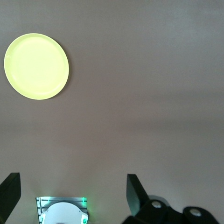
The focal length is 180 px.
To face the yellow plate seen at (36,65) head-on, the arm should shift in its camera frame up.
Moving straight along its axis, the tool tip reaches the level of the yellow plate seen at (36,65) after 0.384 m.
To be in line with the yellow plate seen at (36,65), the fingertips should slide 0.134 m to the left.
